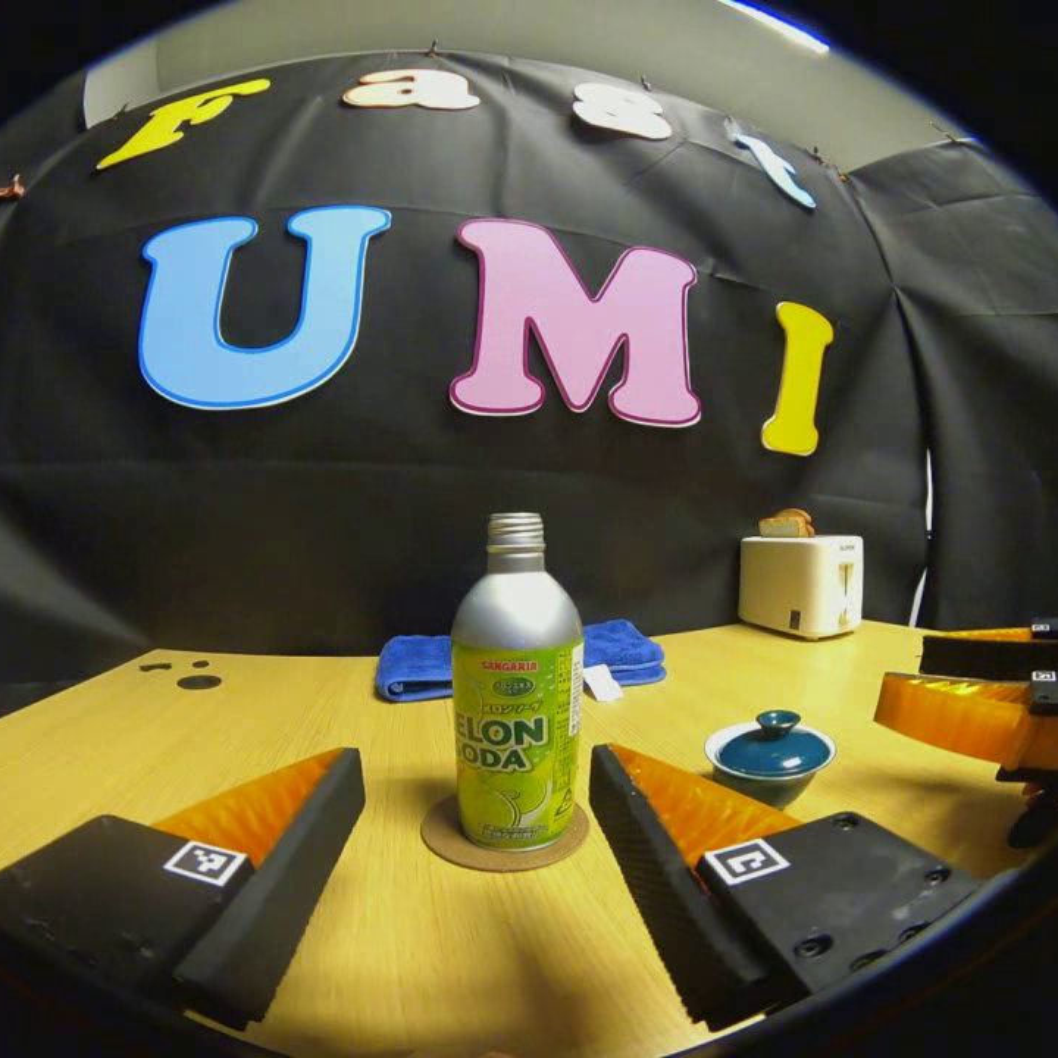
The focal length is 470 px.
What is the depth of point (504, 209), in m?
0.527
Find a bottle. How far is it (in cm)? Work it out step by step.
Pixel: (513, 626)
Opposite edges: (453, 681), (581, 681)
Size in the image = 581 - 453 = 128 px
Real size ≈ 5.9 cm
Depth = focal length × real size / size in the image = 470 × 5.9 / 128 = 21.7 cm
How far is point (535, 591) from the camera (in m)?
0.208
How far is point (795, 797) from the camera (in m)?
0.181
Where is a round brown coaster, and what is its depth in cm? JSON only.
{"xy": [441, 832], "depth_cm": 21.8}
